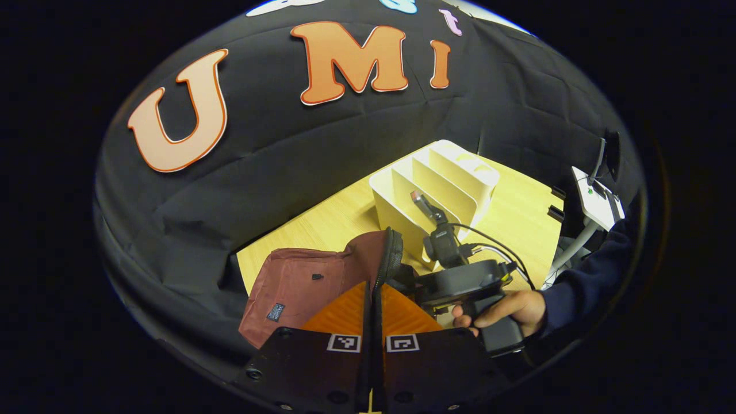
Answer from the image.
Q: How far apart are the surface at (378,309) and the surface at (317,152) in real space, point to point? Round it.
A: 20 inches
Q: Work out how far the surface at (317,152) is from the camera's viewpoint. Round it.
A: 20 inches
Q: How far does the surface at (378,309) lie from the point of view of this shot? Round it.
A: 4 inches
Q: Estimate, in the real 3D scene, the distance from the surface at (284,191) to the surface at (249,261). Round it.
A: 12 inches
Q: How far is the surface at (337,160) from me, looking through this camera? Round it.
A: 22 inches
Q: Which is further into the scene, the surface at (249,261) or the surface at (374,349)?
A: The surface at (249,261)
